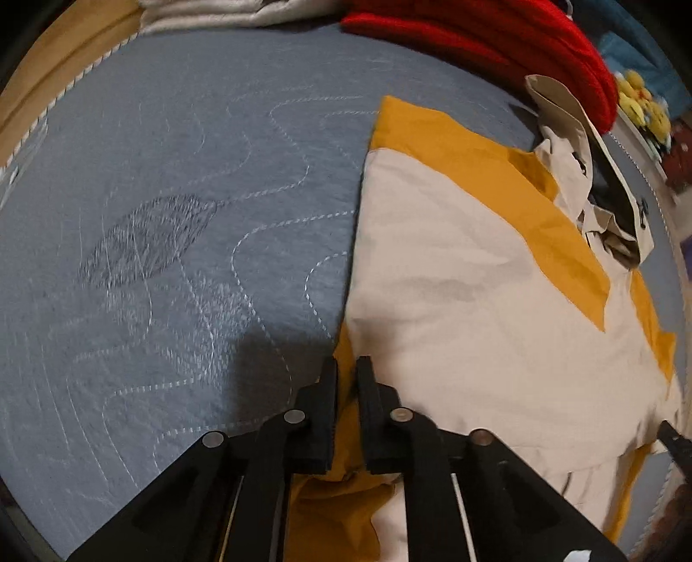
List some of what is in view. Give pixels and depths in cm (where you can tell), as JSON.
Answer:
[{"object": "cream-and-orange fabric jacket", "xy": [475, 276], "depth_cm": 15.7}, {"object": "blue-grey quilted bedspread", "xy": [172, 194], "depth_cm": 17.4}, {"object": "red knitted garment", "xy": [497, 39]}]

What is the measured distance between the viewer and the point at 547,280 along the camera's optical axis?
0.566 ft

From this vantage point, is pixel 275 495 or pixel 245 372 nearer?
pixel 275 495

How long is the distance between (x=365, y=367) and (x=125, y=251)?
0.646 ft

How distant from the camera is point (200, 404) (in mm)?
138

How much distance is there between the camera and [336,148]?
208mm

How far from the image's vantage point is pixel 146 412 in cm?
12.9

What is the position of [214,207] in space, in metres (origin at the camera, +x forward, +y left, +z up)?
(0.176, 0.097, 0.065)

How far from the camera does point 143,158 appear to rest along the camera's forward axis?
180 millimetres

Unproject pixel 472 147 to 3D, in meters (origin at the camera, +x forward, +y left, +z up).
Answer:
(0.188, -0.112, 0.127)

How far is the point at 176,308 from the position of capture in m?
0.152

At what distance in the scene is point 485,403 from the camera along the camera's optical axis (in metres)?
0.140

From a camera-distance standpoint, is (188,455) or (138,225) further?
(138,225)

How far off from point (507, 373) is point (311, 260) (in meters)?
0.152

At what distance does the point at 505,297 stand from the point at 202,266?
0.209m

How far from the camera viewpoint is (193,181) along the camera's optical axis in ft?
0.590

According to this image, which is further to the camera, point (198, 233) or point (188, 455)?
point (198, 233)

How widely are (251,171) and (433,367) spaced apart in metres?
0.193
